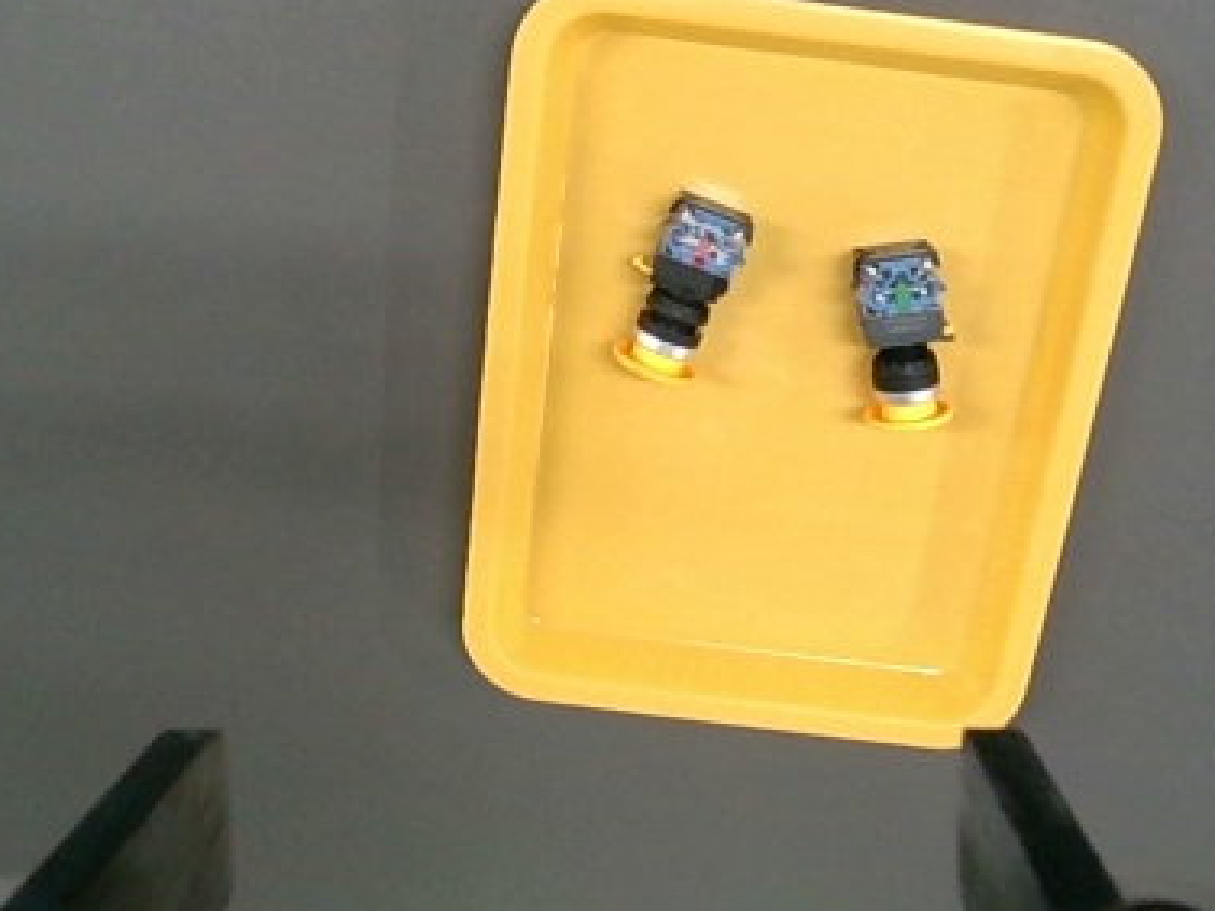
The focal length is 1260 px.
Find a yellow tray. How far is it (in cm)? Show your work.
Location: (712, 547)
Edges: (753, 724), (847, 9)
Apparent span = √((847 - 753)² + (724 - 9)²) = 721 px
Real span ≈ 33.2 cm
Distance from the camera = focal length · real span / apparent span = 1260 · 33.2 / 721 = 58.0 cm
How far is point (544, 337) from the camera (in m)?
0.561
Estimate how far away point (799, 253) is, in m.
0.551
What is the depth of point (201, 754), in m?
0.148
